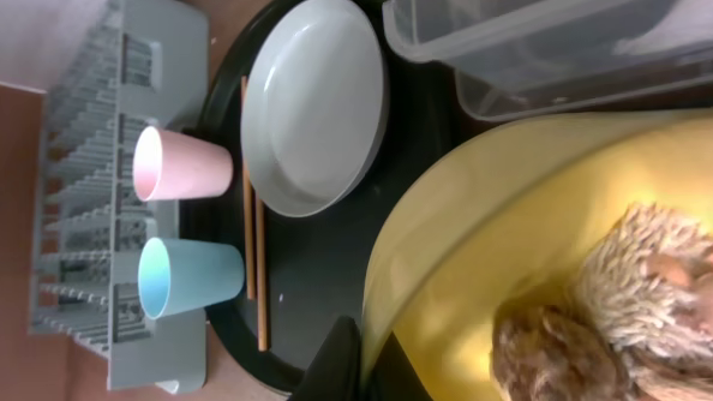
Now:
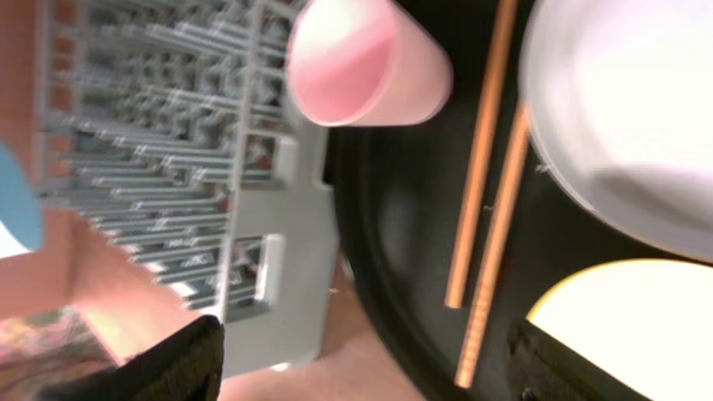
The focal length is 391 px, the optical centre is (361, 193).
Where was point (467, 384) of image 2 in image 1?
[264, 347]
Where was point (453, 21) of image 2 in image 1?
[230, 132]
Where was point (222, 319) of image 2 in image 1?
[111, 340]
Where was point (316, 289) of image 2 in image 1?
[191, 321]
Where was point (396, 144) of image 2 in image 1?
[218, 209]
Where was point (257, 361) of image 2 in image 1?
[145, 376]
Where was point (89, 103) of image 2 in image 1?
[70, 246]
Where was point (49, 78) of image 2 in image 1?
[42, 233]
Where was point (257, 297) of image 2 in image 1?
[142, 328]
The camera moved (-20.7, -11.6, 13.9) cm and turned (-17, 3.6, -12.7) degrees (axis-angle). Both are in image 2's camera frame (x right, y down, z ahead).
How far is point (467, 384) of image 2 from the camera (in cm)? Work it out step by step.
Match in image 1: (264, 347)
Lens distortion: small
With the camera's turn undone = (264, 347) rotated by (17, -3.6, 12.7) degrees = (226, 200)
Disparity in x = 226 - 467 = -241 px
Pixels from centre = 226 - 361 = -135 px
Depth = (focal length × move right - pixels from centre × move ahead) / disparity = (391 × (-20.7) - (-135) × 13.9) / (-241) = (-8093.7 - (-1876.5)) / (-241) = -6217.2 / (-241) = 25.8 cm
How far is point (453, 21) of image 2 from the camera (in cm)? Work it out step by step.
Match in image 1: (230, 132)
Lens distortion: small
With the camera's turn undone = (230, 132) rotated by (17, -3.6, 12.7) degrees = (219, -35)
Disparity in x = 219 - 453 = -234 px
Pixels from centre = 219 - 361 = -142 px
Depth = (focal length × move right - pixels from centre × move ahead) / disparity = (391 × (-20.7) - (-142) × 13.9) / (-234) = (-8093.7 - (-1973.8)) / (-234) = -6119.9 / (-234) = 26.2 cm
